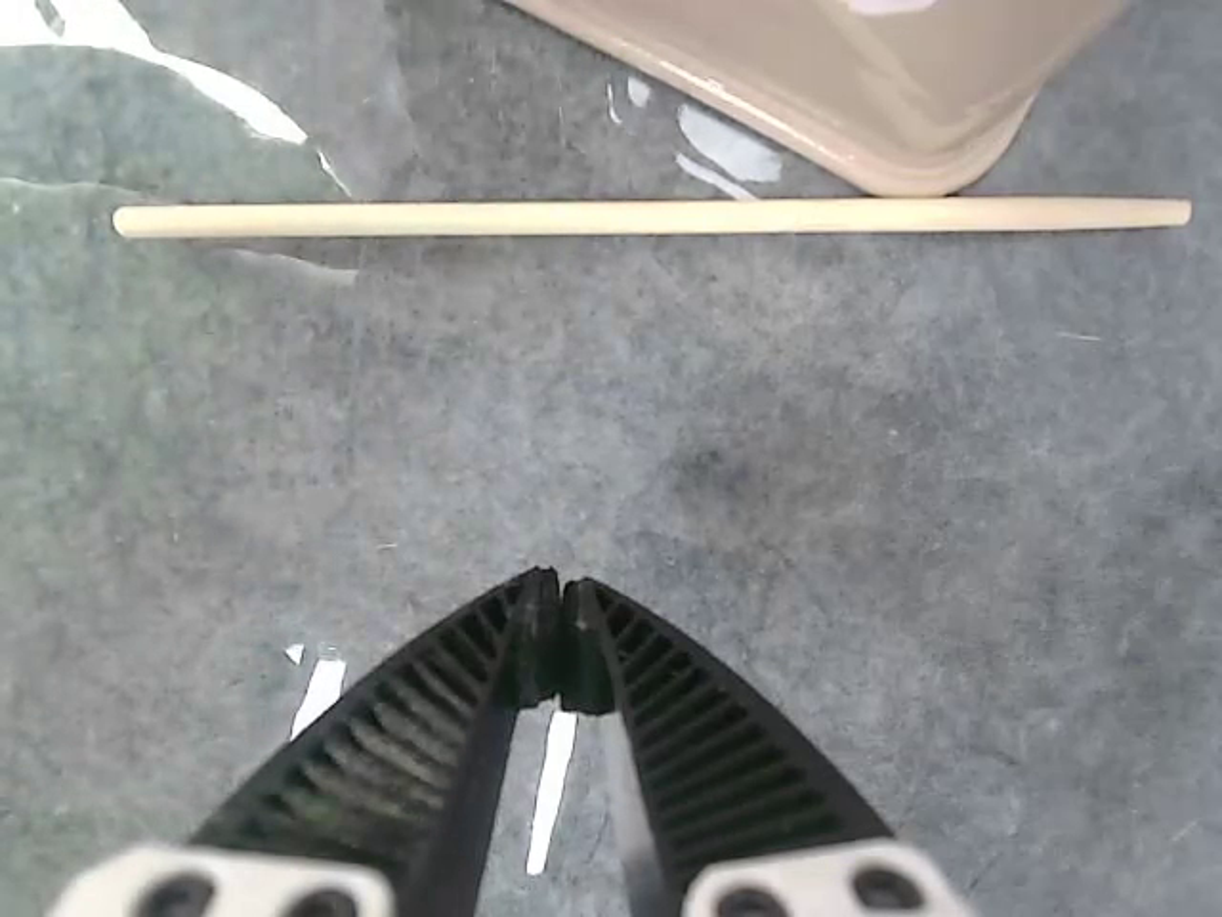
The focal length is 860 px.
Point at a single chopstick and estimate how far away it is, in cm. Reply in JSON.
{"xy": [650, 218], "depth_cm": 15.9}
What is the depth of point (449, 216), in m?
0.16
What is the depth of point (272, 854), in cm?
7.8
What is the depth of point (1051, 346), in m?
0.15
